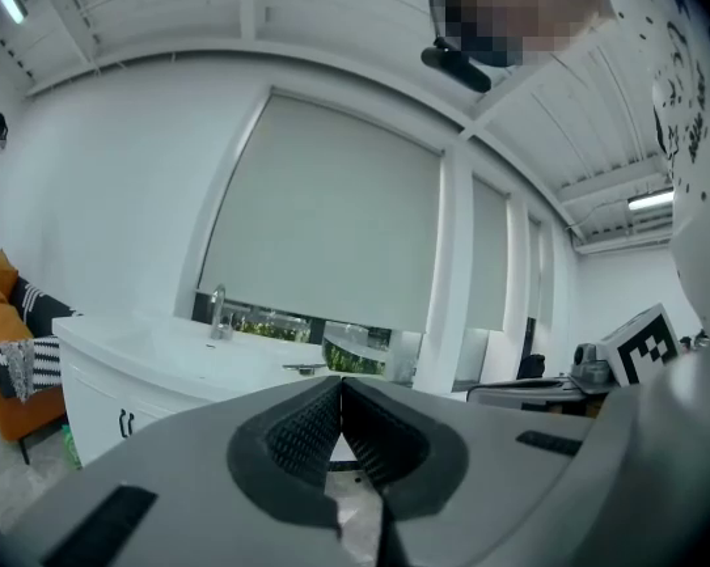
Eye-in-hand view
The surface at (x=398, y=252) sits 1.151 m from the camera.
From the lens, the surface at (x=248, y=254) is about 0.755 m away.
The estimated depth of the surface at (x=292, y=159) from the camera is 0.833 m.
In the depth comparison of the surface at (x=305, y=215) and the surface at (x=421, y=140), the closer one is the surface at (x=305, y=215).
